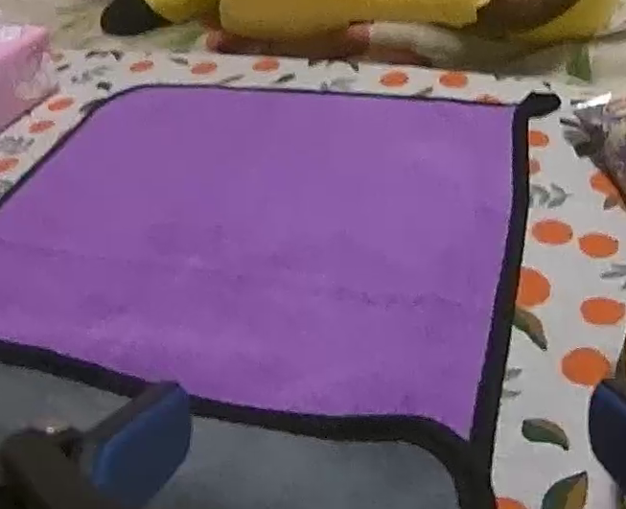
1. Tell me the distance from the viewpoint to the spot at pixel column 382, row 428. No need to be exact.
235 mm
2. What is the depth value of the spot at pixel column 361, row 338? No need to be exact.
295 mm
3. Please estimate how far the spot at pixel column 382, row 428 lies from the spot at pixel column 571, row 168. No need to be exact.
228 mm
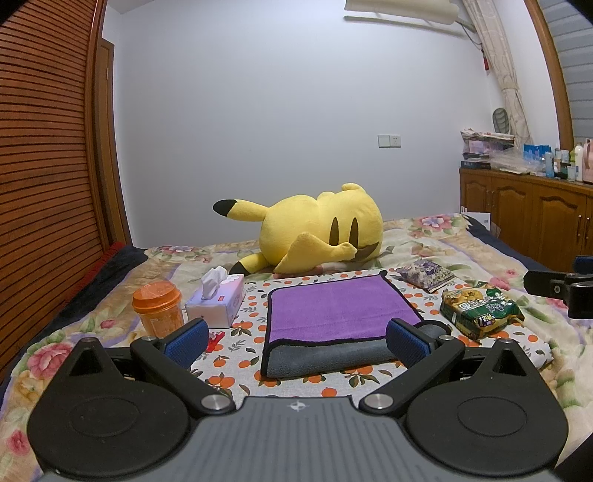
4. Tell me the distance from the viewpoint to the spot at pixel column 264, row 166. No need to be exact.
1814 mm
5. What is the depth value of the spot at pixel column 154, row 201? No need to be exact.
1839 mm
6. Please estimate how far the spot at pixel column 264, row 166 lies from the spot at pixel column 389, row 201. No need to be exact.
934 mm
